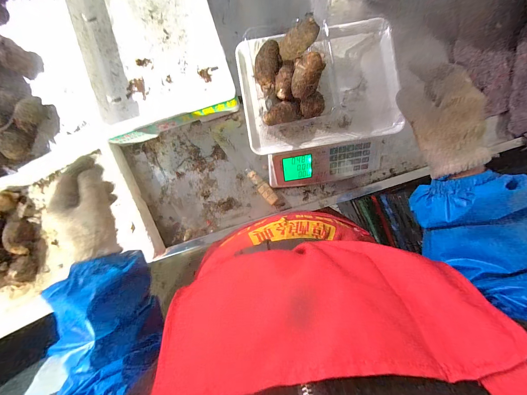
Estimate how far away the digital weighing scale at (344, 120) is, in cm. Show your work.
Edges: (243, 109), (399, 84)
Real size ≈ 30.1 cm
Size in the image = sqrt((399 - 243)^2 + (109 - 84)^2) = 158 px
Focal length ≈ 240 px
Distance = focal length * real size / size in the image = 240 * 30.1 / 158 = 45.7 cm
